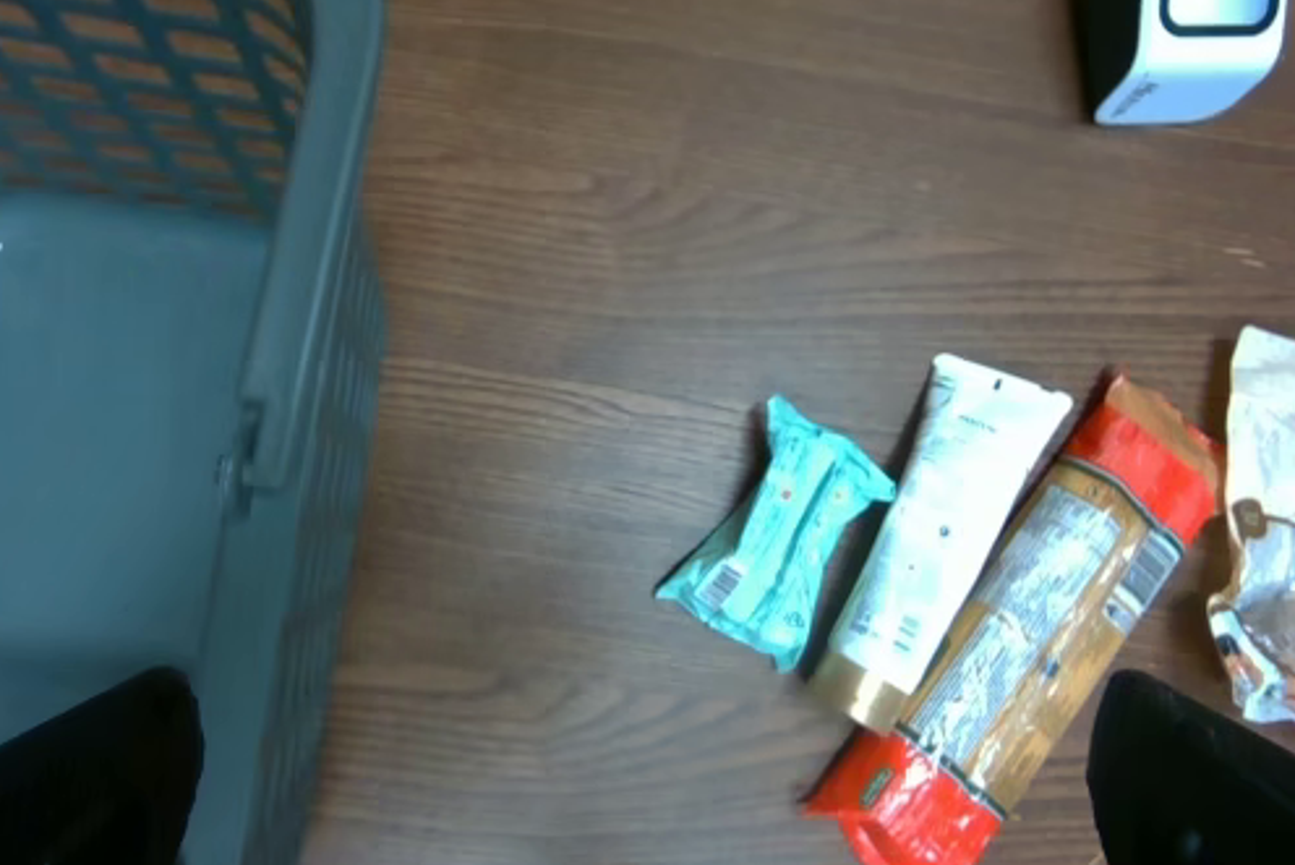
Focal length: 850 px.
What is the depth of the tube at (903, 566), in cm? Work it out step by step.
True size ~ 20.5 cm
Opposite edges: (830, 701), (1007, 375)
Size in the image = sqrt((1007 - 830)**2 + (701 - 375)**2) = 371 px
Depth = focal length * true size / size in the image = 850 * 20.5 / 371 = 47.0 cm
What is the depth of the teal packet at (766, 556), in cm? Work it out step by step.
True size ~ 11.9 cm
Opposite edges: (724, 630), (838, 434)
Size in the image = sqrt((838 - 724)**2 + (630 - 434)**2) = 227 px
Depth = focal length * true size / size in the image = 850 * 11.9 / 227 = 44.6 cm
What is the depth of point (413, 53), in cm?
49.2
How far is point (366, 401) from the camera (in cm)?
41.4
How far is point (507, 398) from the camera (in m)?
0.471
